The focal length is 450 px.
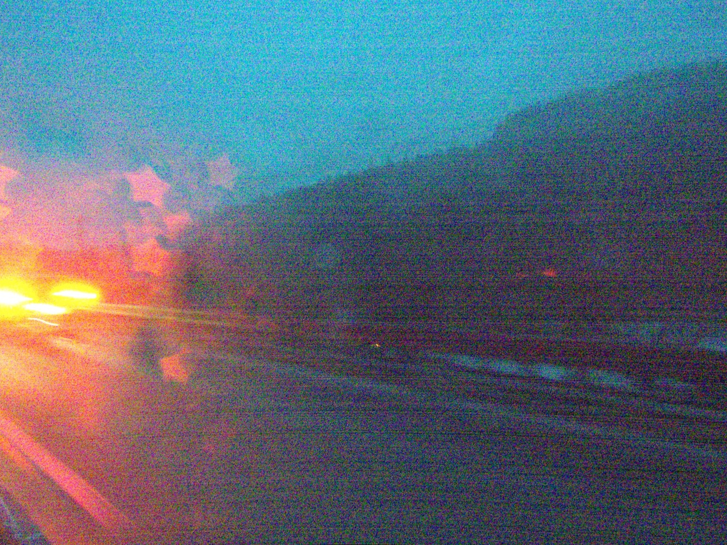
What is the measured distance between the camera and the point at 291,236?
8.23 feet

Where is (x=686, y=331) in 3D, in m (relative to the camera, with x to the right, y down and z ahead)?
(3.05, 0.54, 4.32)

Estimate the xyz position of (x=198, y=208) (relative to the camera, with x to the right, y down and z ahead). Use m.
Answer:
(-1.13, -0.43, 3.10)

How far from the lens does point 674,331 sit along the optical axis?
4364mm

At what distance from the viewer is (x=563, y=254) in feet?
174

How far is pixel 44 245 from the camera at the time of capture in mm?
7694

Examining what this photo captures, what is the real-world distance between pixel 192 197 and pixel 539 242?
177 feet

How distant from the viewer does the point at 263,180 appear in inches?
93.3

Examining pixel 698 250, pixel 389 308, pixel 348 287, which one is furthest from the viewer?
pixel 698 250

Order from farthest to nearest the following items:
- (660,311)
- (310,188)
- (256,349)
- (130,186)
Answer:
(256,349) → (660,311) → (130,186) → (310,188)

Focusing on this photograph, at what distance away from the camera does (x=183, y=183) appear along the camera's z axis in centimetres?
324

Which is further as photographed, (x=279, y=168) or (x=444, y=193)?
(x=444, y=193)

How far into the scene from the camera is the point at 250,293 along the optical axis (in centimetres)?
3528

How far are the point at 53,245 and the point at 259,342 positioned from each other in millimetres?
17693

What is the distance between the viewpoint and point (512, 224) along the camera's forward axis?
191 ft

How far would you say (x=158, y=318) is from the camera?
11333 millimetres

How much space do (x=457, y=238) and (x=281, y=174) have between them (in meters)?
53.5

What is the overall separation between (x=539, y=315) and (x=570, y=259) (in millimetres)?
36313

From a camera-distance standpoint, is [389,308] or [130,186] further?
[389,308]

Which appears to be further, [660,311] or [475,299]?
[475,299]

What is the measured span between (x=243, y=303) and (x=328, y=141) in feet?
120

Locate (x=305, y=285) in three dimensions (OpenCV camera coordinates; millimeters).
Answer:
(-4279, 927, 33440)

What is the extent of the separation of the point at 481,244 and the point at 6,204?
63.7 metres
